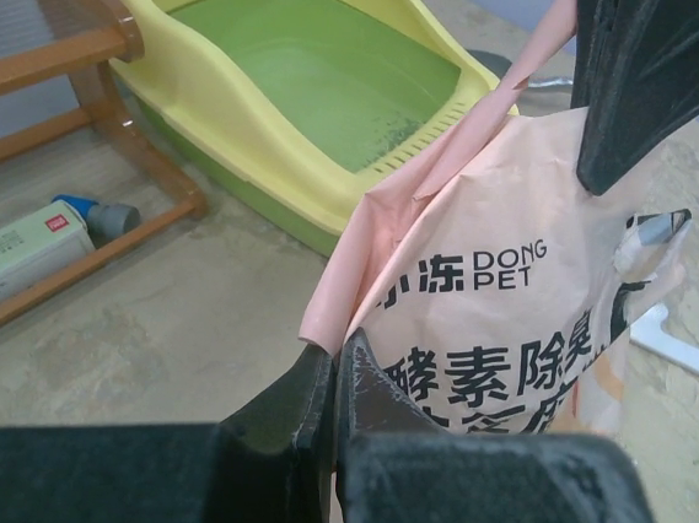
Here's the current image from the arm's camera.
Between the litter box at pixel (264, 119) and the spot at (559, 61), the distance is 54 centimetres.
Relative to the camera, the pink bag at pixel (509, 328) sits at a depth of 16 centimetres.
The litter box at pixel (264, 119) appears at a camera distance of 36 centimetres.
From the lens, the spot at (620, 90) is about 14 centimetres away.
